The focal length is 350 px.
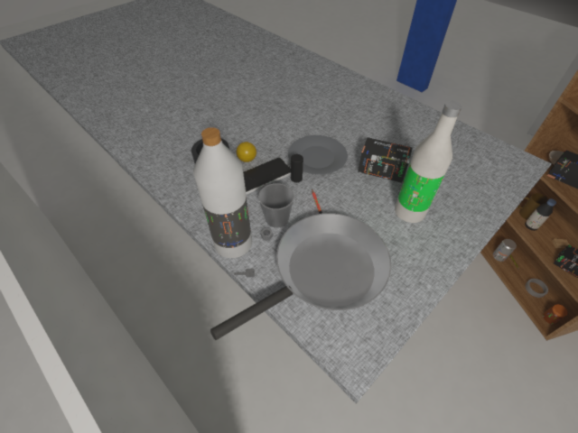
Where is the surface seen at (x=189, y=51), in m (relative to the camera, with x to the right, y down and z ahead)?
(-0.396, -0.655, 1.409)

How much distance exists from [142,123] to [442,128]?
0.878 m

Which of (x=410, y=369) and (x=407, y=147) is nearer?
(x=407, y=147)

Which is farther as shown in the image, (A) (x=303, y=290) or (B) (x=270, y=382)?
(B) (x=270, y=382)

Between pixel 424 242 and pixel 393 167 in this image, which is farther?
pixel 393 167

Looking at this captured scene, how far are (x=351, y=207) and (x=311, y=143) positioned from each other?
258 millimetres

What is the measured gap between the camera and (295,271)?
769 millimetres

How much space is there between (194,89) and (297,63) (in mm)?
405

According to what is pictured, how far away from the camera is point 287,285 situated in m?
0.702

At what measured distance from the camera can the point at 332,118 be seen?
1129 millimetres

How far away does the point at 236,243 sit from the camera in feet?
2.479

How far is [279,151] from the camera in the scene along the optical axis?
3.374 ft

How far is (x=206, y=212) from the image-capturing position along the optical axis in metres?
0.694

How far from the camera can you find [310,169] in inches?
37.98

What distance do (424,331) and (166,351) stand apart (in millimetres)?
1188

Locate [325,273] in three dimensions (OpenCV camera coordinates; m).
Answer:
(0.079, 0.124, 0.766)

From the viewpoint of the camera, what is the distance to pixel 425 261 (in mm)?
792
